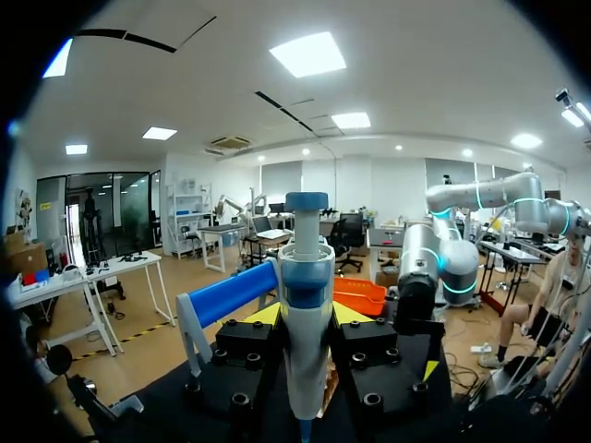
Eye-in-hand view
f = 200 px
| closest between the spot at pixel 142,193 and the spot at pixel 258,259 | spot at pixel 258,259 |
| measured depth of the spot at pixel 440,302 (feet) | 5.9 |
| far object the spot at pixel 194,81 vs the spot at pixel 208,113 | spot at pixel 208,113 |
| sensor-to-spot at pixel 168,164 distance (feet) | 12.1 |
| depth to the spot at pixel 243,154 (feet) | 15.1 |
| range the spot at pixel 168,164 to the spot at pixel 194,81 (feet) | 9.9 |
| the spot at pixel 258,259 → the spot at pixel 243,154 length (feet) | 10.2 |
